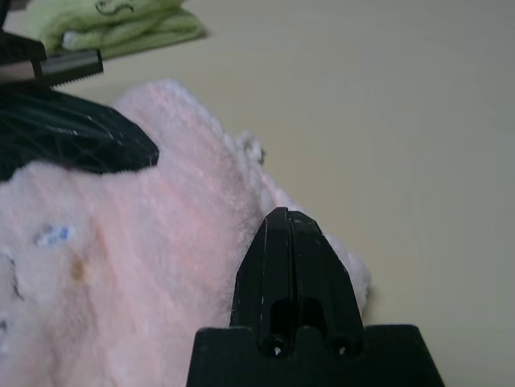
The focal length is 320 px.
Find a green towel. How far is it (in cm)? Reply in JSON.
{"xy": [121, 24], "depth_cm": 32.8}
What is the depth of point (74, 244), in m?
0.11
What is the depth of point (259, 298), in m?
0.08
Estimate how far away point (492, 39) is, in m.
0.35
